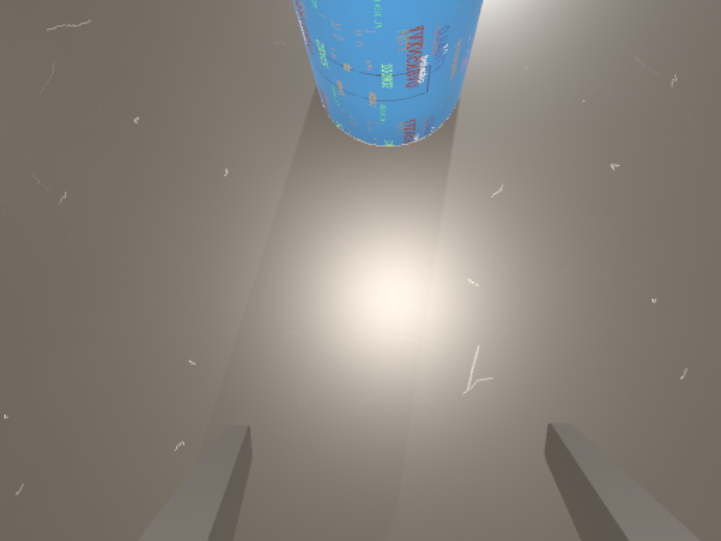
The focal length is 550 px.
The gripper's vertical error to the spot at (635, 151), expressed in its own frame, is 1.9in up.
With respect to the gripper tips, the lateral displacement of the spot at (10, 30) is 7.1in to the left.
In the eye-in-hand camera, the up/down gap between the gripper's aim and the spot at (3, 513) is 3.8in down.
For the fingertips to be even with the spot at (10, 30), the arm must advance 7.6in.
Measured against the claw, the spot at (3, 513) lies left.
